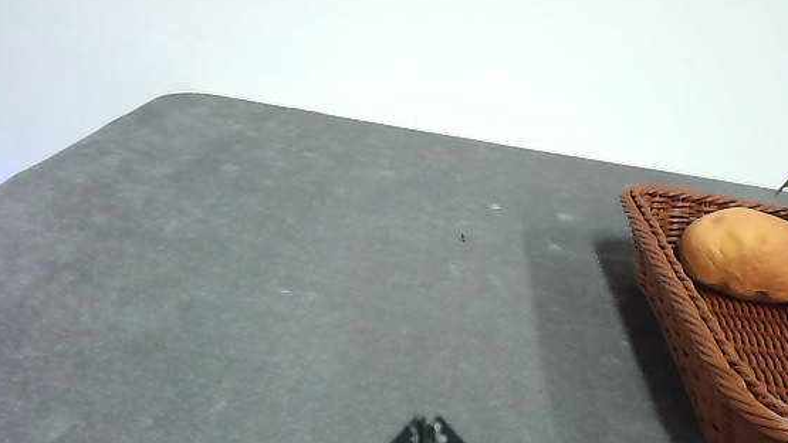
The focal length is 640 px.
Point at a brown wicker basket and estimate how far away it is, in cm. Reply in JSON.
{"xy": [750, 372], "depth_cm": 27.4}
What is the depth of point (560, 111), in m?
0.746
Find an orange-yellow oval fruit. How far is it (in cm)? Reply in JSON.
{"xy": [750, 254], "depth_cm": 43.9}
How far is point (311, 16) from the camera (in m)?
0.700
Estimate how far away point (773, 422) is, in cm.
26.0
